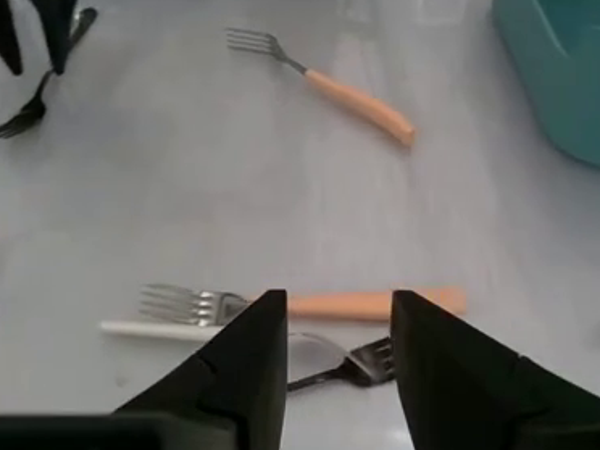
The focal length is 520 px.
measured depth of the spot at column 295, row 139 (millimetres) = 426
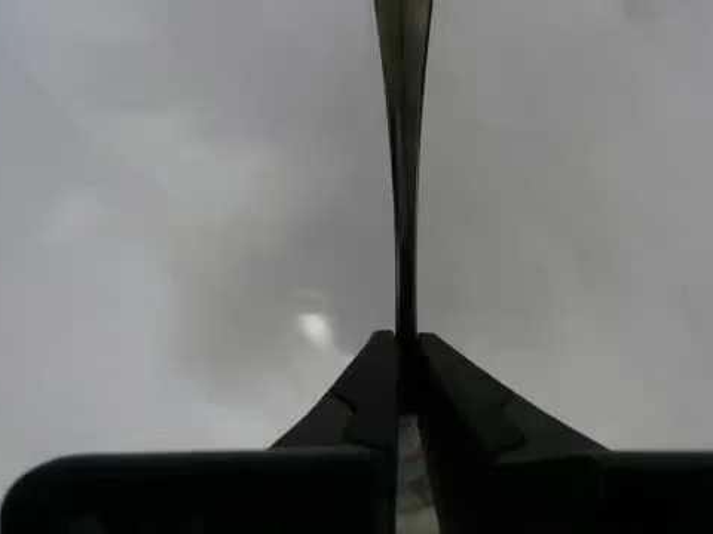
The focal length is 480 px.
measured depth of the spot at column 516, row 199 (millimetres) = 171
